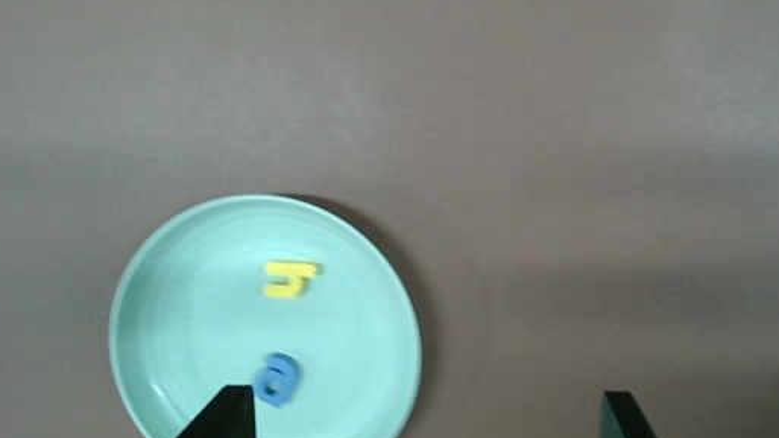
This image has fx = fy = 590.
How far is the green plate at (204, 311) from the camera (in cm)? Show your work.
Physical span ≈ 20.1 cm
Opposite edges: (126, 269), (408, 418)
Span in the image = √((408 − 126)² + (418 − 269)²) = 319 px
Distance from the camera = focal length × physical span ÷ span in the image = 590 × 20.1 ÷ 319 = 37.2 cm
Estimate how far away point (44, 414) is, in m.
0.409
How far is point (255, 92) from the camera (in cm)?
38.2
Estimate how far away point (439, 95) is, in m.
0.378
